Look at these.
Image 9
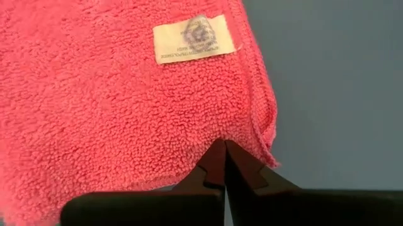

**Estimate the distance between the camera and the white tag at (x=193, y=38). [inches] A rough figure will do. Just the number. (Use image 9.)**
5

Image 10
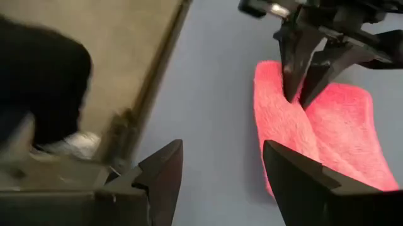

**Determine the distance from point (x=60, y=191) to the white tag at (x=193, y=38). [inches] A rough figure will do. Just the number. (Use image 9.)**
5

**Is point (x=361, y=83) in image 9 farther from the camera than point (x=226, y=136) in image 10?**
No.

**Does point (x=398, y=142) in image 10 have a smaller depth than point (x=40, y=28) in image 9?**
No.

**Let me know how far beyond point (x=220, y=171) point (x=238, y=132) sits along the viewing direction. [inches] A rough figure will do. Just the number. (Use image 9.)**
2

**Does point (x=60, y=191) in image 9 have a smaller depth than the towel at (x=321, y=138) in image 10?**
Yes.

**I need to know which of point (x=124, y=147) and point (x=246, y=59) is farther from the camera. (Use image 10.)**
point (x=246, y=59)

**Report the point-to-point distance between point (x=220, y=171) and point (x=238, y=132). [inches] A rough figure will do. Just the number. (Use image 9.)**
2

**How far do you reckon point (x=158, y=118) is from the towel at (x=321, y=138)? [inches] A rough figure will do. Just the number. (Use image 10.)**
8

